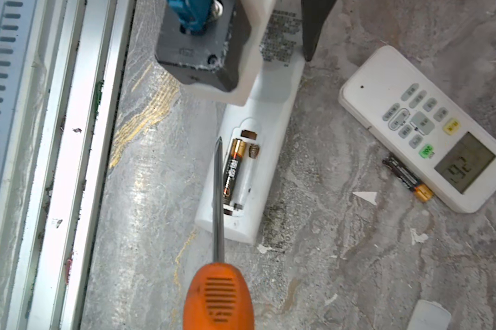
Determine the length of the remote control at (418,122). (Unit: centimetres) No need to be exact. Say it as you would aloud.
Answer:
Thirteen centimetres.
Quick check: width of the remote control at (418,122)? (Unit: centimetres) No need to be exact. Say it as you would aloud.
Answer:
Six centimetres.
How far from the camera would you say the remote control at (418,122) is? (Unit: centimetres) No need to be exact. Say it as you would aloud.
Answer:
Twenty-four centimetres.
